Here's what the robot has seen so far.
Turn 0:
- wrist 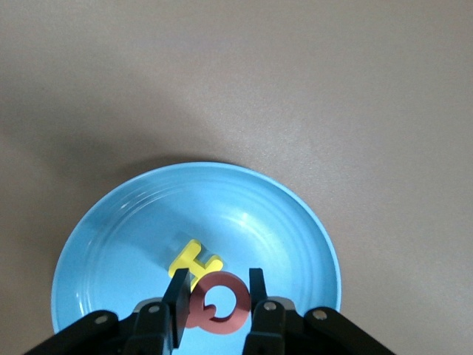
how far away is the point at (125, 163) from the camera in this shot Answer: 20.0 cm from the camera.
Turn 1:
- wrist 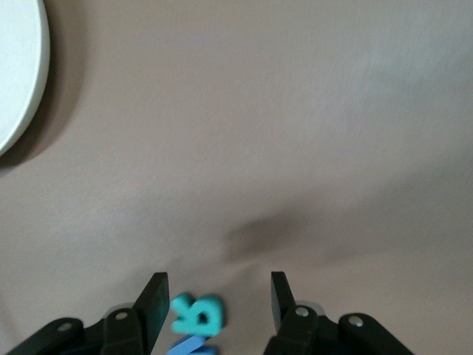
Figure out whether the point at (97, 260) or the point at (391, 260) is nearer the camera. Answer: The point at (391, 260) sits closer.
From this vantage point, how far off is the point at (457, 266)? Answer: 17.7 cm from the camera.
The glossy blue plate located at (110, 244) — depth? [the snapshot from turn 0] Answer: 19.8 cm.
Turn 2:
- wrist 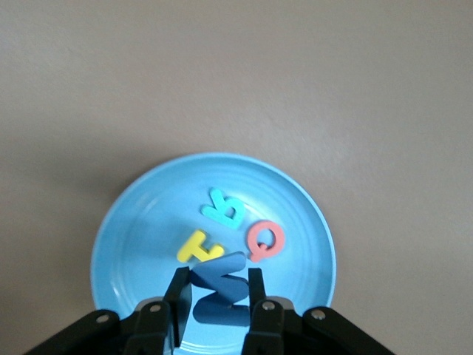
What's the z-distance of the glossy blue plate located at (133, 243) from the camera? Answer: 23.7 cm.
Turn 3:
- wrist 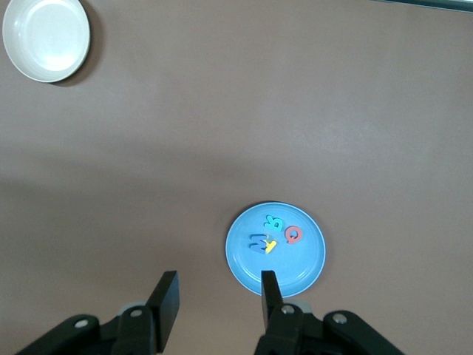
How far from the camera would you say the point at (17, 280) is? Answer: Approximately 69.8 cm.
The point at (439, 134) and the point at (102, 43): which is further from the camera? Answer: The more distant is the point at (102, 43).
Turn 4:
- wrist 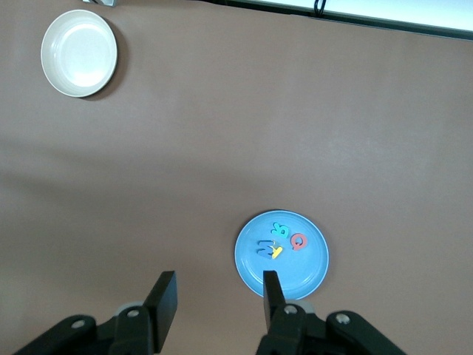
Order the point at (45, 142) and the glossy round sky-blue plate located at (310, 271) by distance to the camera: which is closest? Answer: The glossy round sky-blue plate located at (310, 271) is nearer.
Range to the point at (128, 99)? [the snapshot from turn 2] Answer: Around 23.6 cm.
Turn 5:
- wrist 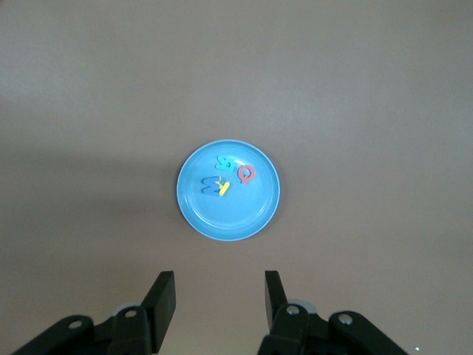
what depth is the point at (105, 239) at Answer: Around 58.3 cm.
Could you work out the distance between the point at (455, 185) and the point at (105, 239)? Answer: That's roughly 72.4 cm.
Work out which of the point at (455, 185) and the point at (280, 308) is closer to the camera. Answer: The point at (280, 308) is closest.
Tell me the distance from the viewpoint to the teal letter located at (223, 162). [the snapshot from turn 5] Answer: 55.6 cm or so.
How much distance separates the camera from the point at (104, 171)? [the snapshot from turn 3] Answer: Somewhere near 63.3 cm.
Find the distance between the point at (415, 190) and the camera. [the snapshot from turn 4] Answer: About 57.2 cm from the camera.
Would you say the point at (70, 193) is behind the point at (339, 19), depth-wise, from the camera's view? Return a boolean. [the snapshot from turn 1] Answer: true
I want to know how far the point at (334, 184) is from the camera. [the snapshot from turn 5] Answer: I'd say 57.3 cm.
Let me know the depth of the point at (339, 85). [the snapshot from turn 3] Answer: Estimated at 54.1 cm.
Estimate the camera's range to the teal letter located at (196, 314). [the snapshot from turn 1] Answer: 20.1 cm or so.
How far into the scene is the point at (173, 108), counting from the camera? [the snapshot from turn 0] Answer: Roughly 19.9 cm.
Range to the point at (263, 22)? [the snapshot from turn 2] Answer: Roughly 24.0 cm.
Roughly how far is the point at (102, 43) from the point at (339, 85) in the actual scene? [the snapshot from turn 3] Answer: roughly 49.5 cm
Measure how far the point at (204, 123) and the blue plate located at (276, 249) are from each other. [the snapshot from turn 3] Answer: Straight line: 29.6 cm.
